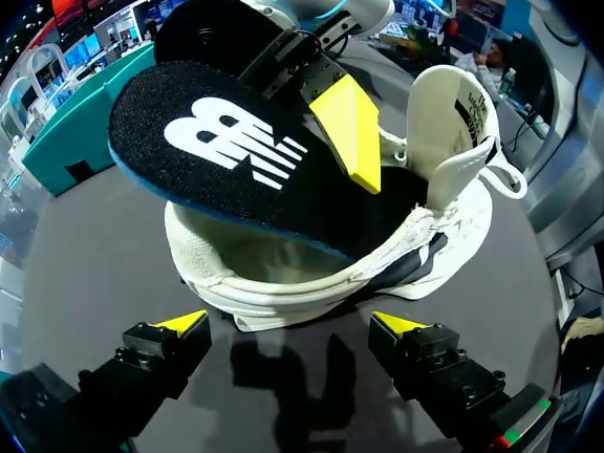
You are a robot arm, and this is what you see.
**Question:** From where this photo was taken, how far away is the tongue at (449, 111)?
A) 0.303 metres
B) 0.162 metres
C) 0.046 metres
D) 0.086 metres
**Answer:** D) 0.086 metres

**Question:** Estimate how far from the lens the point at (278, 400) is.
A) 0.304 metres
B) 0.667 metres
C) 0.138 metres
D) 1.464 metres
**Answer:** C) 0.138 metres

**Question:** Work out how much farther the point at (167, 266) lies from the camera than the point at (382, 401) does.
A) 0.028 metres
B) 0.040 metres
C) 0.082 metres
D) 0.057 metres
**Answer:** D) 0.057 metres

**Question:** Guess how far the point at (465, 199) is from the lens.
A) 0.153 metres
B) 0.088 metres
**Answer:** A) 0.153 metres

